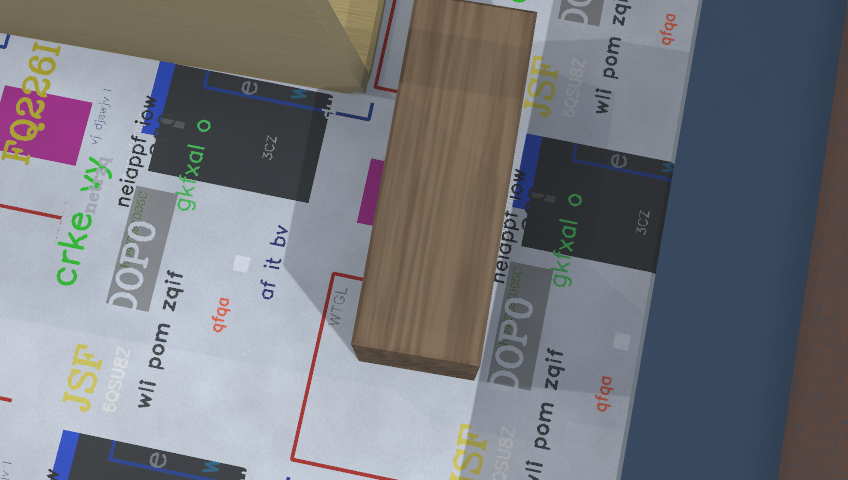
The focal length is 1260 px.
proximity winner the block near (444, 188) vs the spot at pixel (834, 288)	block near (444, 188)
the spot at pixel (398, 128) distance to camera (centimeters)	46
the spot at pixel (424, 122) range from camera (centimeters)	46
range the block near (444, 188) to the spot at pixel (347, 242) (centimeters)	7
camera proximity the spot at pixel (802, 210) vs the spot at pixel (440, 67)	spot at pixel (440, 67)
the spot at pixel (347, 242) or the spot at pixel (801, 158) farther away	spot at pixel (801, 158)
